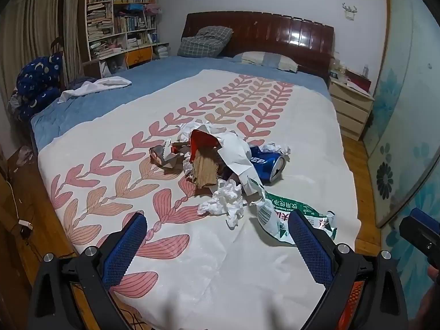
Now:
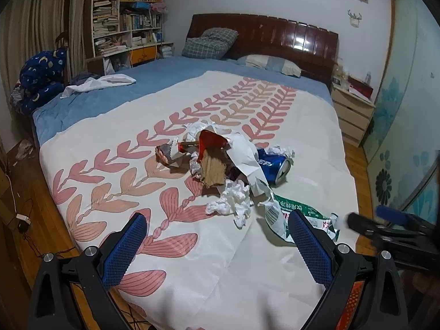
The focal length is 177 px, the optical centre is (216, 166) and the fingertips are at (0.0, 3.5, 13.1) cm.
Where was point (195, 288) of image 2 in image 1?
[186, 290]
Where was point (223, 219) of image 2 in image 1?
[215, 220]
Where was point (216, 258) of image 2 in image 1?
[208, 260]
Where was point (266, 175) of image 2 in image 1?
[260, 174]
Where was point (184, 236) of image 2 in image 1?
[176, 238]
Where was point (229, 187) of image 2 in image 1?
[221, 187]
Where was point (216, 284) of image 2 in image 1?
[207, 287]
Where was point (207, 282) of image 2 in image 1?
[198, 284]
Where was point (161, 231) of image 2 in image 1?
[153, 233]
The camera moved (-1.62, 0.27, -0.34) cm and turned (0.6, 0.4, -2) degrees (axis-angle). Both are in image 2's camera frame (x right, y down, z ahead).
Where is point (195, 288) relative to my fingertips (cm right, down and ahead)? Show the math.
Match in image 1: (186, 290)
Lens distortion: too large to triangulate
Depth ~ 16.7 cm
Right of the camera ~ -2.4 cm
Down from the camera ~ 14.0 cm
From the fingertips = (right, down, depth) - fingertips = (-2.4, 14.0, 16.7) - (0.0, 3.5, 13.1) = (-2.4, 10.5, 3.6) cm
Would closing now pinch that exact spot? no
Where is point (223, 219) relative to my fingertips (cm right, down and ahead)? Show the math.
Match in image 1: (215, 220)
Lens distortion: small
Without the rotation = (215, 220) rotated by (-0.6, -0.4, 2) degrees = (212, 222)
Shift in x = 212 - 223 = -11 px
Pixels from centre = 212 - 216 = -4 px
Depth = (focal length * move right - pixels from centre * move ahead) / shift = (177 * (-1.62) - (-4) * (-0.34)) / (-11) = (-286.74 - 1.36) / (-11) = -288.1 / (-11) = 26.2 cm
Right of the camera ~ 1.0 cm
Down from the camera ~ 8.2 cm
From the fingertips = (right, down, depth) - fingertips = (1.0, 8.2, 26.2) - (0.0, 3.5, 13.1) = (1.0, 4.7, 13.1) cm
Would closing now pinch that exact spot? no
